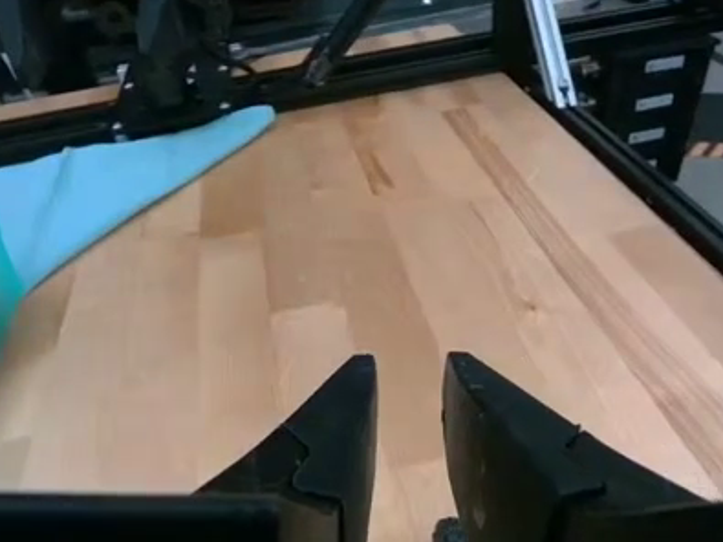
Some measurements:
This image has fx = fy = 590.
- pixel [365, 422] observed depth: 80 mm
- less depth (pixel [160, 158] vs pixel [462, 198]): pixel [462, 198]
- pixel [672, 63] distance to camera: 650 mm
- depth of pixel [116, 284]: 422 mm
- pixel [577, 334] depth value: 341 mm
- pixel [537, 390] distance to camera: 314 mm
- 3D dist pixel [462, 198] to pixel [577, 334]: 157 mm
